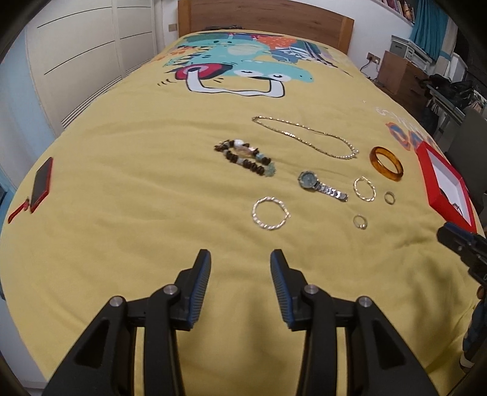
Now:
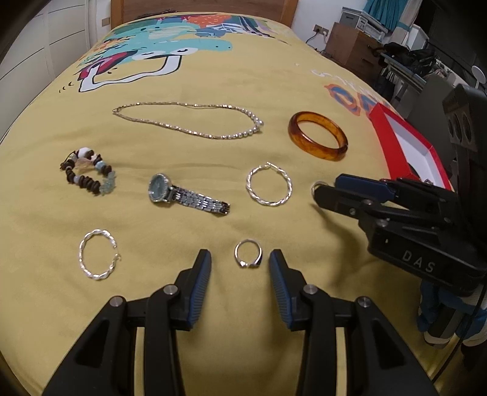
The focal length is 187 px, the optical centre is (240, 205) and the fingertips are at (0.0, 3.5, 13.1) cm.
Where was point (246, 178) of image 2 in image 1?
[353, 184]
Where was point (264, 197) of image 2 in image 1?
[362, 195]
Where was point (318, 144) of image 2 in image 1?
[387, 169]
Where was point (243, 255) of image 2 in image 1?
[357, 222]
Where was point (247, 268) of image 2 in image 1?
[360, 228]
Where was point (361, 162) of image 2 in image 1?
[410, 184]
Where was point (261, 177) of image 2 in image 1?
[360, 184]
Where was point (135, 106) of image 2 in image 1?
[269, 120]
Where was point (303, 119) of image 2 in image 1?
[378, 151]
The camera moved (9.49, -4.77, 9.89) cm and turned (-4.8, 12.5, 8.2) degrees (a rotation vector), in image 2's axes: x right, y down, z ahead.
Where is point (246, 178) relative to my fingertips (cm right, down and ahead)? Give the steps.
Match in image 1: (353, 184)
Lens distortion: too large to triangulate
Depth by eye ≈ 15.5 cm
Right of the camera = (x - centre x) · depth / focal length = (246 - 240) · 15.5 / 187 = 0.5 cm
Down from the camera = (y - centre y) · depth / focal length = (178 - 205) · 15.5 / 187 = -2.2 cm
From the fingertips = (right, down, depth) - fingertips = (0.5, -2.2, 15.5) - (0.0, 3.5, 13.1) = (0.5, -5.7, 2.4) cm
Would closing now pinch that exact spot? no
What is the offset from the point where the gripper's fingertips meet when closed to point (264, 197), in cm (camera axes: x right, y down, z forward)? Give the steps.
Match in image 1: (362, 195)
Lens distortion: too large to triangulate
Depth by eye ≈ 14.8 cm
Right of the camera = (x - centre x) · depth / focal length = (264 - 240) · 14.8 / 187 = 1.9 cm
Down from the camera = (y - centre y) · depth / focal length = (197 - 205) · 14.8 / 187 = -0.6 cm
From the fingertips = (right, down, depth) - fingertips = (1.9, -0.6, 14.8) - (0.0, 3.5, 13.1) = (1.9, -4.1, 1.7) cm
Would closing now pinch that exact spot? no
